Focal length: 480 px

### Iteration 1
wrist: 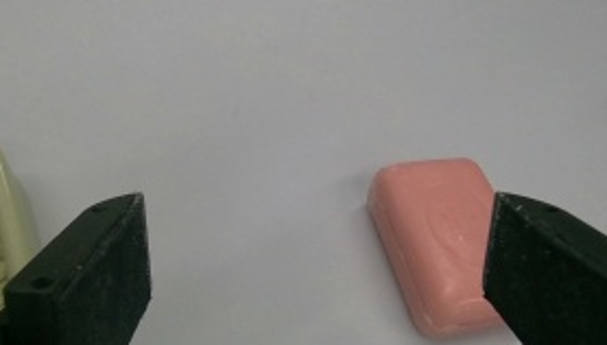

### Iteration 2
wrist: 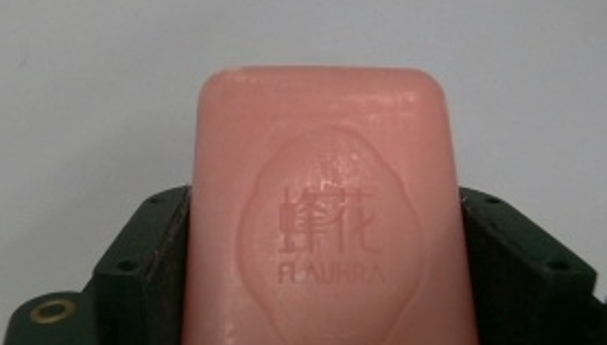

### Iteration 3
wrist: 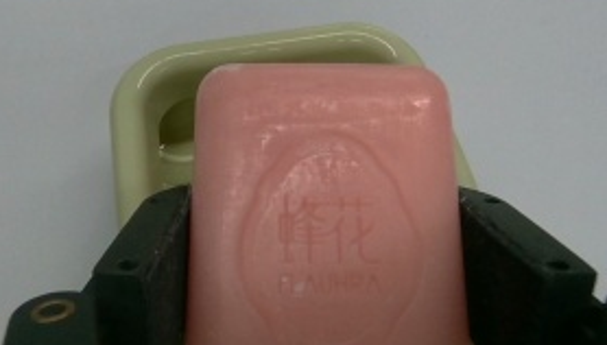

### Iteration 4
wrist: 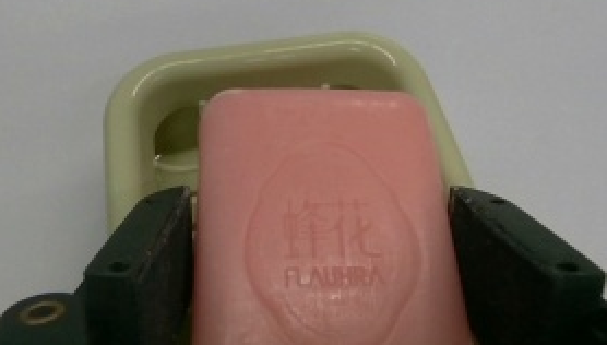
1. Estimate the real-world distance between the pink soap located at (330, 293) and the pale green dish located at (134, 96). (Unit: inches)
2.9
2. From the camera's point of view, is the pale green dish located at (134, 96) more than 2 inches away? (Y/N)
Y.
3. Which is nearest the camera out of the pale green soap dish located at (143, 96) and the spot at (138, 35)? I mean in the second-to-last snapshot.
pale green soap dish located at (143, 96)
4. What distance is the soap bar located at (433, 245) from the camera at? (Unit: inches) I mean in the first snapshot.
7.8
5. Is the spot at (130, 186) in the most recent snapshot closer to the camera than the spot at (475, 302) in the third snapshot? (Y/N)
N.
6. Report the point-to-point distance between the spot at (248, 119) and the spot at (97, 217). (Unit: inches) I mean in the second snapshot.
3.8
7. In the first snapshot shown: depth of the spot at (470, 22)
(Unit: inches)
14.5
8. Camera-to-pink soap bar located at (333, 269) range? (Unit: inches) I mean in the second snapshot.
2.9
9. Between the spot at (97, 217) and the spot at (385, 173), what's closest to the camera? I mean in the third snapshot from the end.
spot at (385, 173)
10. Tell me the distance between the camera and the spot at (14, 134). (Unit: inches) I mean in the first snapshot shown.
9.2
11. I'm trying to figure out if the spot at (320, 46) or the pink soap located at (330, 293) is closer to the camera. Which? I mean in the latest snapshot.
pink soap located at (330, 293)
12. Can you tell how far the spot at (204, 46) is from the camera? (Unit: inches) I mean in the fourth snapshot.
6.6
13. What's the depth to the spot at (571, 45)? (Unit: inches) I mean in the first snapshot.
14.6
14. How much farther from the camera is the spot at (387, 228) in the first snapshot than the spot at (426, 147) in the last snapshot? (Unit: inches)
4.8
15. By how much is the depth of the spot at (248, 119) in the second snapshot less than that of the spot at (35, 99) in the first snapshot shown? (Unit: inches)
6.7
